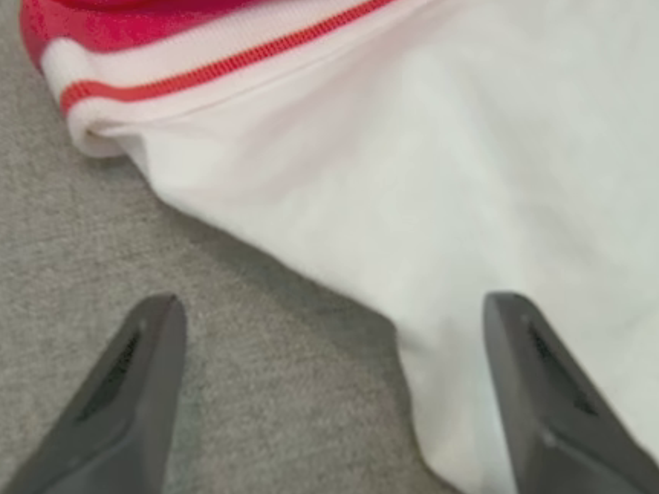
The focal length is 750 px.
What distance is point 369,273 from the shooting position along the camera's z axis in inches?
4.39

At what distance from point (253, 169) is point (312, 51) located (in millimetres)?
29

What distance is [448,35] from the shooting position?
0.131 meters

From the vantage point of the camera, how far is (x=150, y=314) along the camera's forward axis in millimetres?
100

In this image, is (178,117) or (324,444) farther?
(178,117)

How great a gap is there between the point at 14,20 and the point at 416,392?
0.382 ft

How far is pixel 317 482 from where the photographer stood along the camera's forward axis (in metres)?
0.111

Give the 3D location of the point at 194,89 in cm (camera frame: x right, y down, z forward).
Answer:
(-2.4, -2.8, 13.7)

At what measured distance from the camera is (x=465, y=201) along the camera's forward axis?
119 mm

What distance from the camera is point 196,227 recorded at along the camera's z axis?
134 millimetres

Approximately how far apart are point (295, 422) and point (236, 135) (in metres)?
0.051

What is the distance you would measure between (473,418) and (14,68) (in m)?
0.113

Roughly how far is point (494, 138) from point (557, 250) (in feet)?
0.069

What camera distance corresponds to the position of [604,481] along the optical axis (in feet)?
0.238

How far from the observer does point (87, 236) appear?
0.132m

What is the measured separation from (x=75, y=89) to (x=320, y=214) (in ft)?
0.166

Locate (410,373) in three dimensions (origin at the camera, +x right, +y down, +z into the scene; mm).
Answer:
(12, 19, 111)

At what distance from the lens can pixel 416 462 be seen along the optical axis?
113mm

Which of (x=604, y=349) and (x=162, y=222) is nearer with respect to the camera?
(x=604, y=349)

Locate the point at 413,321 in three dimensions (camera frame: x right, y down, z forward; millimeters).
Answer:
(12, 11, 110)
